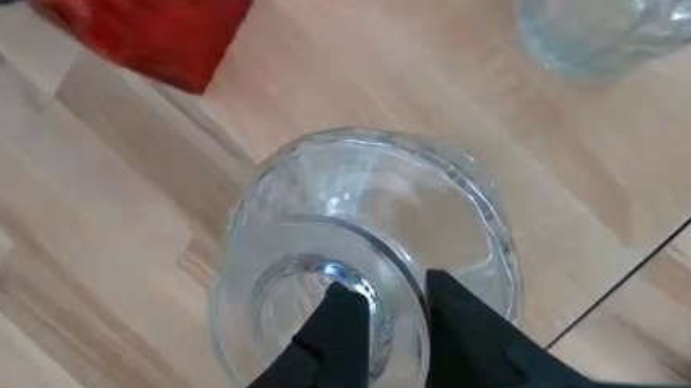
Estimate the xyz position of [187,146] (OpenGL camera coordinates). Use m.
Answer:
(-0.089, 0.026, -0.297)

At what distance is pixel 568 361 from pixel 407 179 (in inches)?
8.63

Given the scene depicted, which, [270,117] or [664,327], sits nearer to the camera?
[270,117]

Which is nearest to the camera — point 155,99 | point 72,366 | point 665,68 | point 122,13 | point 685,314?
point 122,13

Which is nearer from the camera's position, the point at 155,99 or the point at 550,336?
the point at 550,336

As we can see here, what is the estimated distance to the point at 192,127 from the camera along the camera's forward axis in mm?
295

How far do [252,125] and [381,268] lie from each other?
0.17m

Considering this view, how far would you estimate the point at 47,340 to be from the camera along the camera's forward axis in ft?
1.06

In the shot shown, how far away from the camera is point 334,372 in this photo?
0.212 ft

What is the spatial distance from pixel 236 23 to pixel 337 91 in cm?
5.4

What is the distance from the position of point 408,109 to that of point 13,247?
0.849 ft

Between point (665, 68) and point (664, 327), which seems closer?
point (665, 68)

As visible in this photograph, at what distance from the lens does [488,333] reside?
0.250ft

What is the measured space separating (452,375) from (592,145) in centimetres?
18.4

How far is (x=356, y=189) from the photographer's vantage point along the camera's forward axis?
0.346ft

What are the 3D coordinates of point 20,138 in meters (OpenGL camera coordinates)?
(-0.195, 0.033, -0.313)

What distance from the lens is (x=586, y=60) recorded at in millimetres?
201

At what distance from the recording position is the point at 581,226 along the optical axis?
8.81 inches

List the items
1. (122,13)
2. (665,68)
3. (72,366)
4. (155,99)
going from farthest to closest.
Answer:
(72,366), (155,99), (665,68), (122,13)

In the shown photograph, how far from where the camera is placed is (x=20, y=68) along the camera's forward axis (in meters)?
0.31

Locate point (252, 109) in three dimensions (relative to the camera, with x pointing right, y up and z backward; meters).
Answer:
(-0.042, 0.038, -0.242)

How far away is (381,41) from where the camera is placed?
23.0 centimetres
